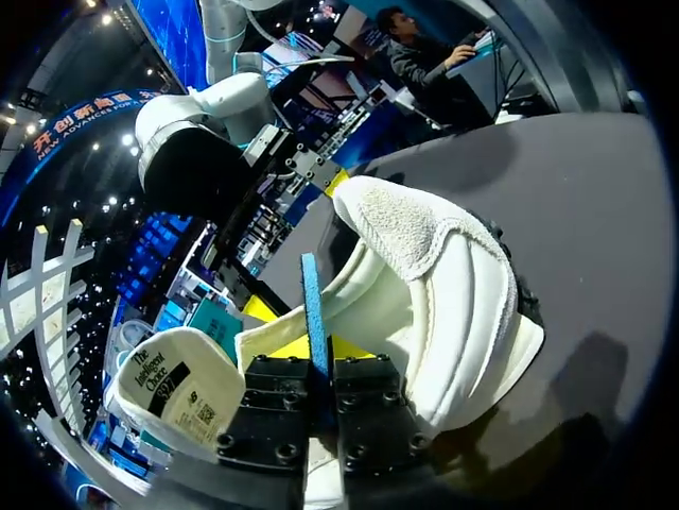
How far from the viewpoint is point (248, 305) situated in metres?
0.157

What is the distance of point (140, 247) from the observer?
4.372 metres

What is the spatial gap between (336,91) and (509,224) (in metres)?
2.749

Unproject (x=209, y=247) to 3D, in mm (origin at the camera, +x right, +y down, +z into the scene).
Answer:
(-110, -7, 181)

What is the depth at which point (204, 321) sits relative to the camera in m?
0.479

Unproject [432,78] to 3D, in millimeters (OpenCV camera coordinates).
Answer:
(503, -886, 786)

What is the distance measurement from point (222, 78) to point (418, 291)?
25.87 inches

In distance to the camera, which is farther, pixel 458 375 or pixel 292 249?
pixel 292 249

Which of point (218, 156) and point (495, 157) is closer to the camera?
point (218, 156)

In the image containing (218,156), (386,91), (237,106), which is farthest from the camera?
(386,91)

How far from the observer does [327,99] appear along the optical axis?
2.176 meters

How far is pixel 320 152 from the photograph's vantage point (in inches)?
90.03

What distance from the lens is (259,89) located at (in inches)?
9.33

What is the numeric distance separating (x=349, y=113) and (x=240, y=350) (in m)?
2.699

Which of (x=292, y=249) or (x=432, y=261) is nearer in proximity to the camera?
(x=432, y=261)

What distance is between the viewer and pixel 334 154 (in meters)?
2.264

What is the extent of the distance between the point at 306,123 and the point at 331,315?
2.657m

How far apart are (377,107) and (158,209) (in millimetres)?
2678

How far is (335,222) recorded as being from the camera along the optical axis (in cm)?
49.9

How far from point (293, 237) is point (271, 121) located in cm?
50.4

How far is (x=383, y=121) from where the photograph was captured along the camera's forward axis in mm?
2208

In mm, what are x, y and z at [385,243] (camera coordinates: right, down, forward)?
(18, -4, 74)

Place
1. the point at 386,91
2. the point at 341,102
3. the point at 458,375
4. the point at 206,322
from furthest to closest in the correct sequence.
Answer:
the point at 386,91
the point at 341,102
the point at 206,322
the point at 458,375
